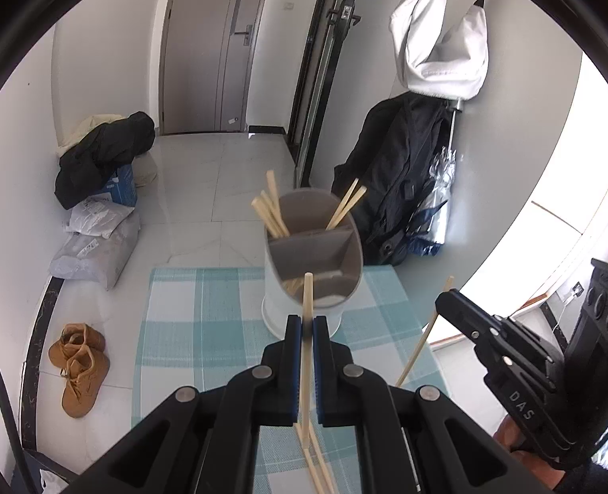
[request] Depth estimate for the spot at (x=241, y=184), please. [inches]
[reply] ~56.8 in
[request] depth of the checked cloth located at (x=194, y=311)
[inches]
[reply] ~13.0 in
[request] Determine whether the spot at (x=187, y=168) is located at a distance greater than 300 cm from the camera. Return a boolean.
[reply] False
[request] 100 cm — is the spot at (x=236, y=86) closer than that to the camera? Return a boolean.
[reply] False
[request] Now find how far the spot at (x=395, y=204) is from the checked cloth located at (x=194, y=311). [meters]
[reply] ~0.422 m
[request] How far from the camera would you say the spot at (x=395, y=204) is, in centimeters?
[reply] ~47.7 cm
